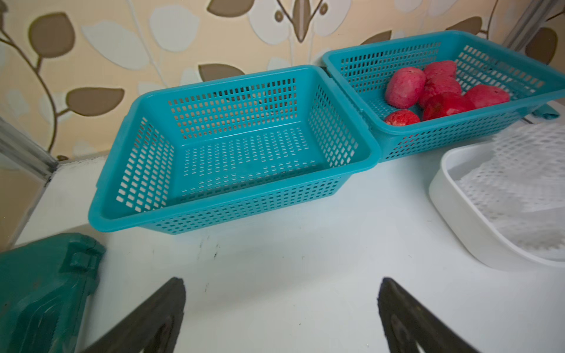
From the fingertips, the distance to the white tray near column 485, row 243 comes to 28.7 centimetres.
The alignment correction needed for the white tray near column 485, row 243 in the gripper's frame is 24.8 centimetres to the right and 8.9 centimetres down.
